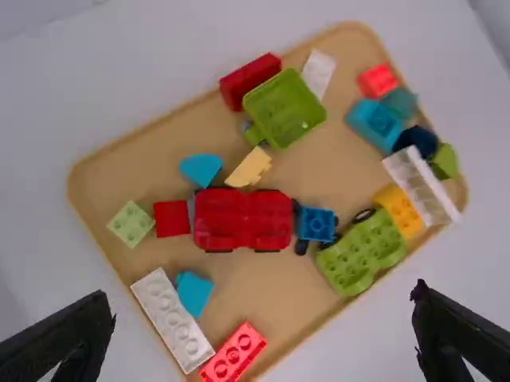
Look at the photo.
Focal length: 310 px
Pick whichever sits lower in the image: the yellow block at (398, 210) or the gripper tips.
In the image, the gripper tips appear lower than the yellow block at (398, 210).
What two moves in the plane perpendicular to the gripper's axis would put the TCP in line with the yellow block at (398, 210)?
To center the yellow block at (398, 210) on the tool axis, the gripper moves 15.0 cm to the right and 9.4 cm down.
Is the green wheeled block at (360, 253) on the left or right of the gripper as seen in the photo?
Right, that's it.
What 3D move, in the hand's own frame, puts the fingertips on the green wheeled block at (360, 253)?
You'd move 10.1 cm to the right, 12.3 cm down and 19.0 cm forward.
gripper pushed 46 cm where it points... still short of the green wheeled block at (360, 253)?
No.
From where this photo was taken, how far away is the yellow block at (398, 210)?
Around 34.2 cm.
